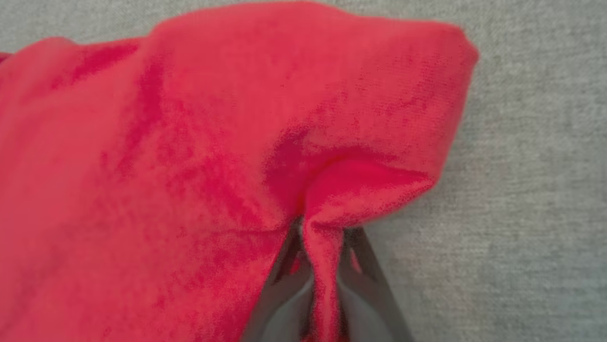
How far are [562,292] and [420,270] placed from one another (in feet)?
0.110

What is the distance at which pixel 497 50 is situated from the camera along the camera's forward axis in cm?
10.4

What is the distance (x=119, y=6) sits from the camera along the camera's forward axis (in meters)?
0.156

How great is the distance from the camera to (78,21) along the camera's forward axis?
16.3 centimetres

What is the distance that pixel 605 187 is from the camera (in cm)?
8.9

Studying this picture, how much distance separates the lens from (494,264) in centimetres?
9.4

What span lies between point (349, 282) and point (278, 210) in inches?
1.10

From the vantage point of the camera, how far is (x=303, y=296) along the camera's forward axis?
0.238 feet

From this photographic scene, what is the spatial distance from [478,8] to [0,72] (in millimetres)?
153

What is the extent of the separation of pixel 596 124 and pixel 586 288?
0.040 metres

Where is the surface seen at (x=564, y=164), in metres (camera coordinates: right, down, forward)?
(0.065, -0.002, 0.093)

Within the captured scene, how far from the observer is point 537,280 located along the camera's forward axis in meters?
0.090

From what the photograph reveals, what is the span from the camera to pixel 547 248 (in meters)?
0.091

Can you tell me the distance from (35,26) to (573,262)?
0.729 feet

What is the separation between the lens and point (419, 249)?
0.328ft

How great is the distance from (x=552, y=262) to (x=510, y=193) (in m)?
0.019

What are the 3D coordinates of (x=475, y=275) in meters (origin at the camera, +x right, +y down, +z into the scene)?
(0.044, 0.027, 0.095)

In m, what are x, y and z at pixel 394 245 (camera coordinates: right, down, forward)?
(0.025, 0.021, 0.102)
